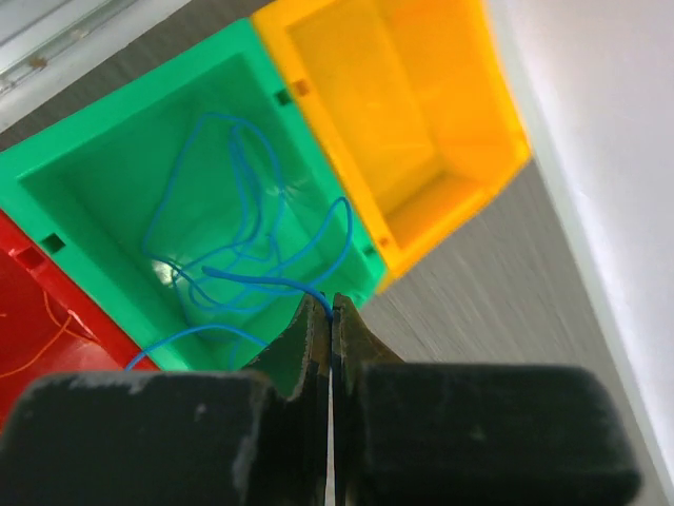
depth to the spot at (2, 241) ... 6 in.
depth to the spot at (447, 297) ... 14 in.
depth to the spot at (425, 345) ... 14 in.
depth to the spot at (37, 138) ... 6 in.
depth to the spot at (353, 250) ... 9 in.
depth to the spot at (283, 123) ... 7 in.
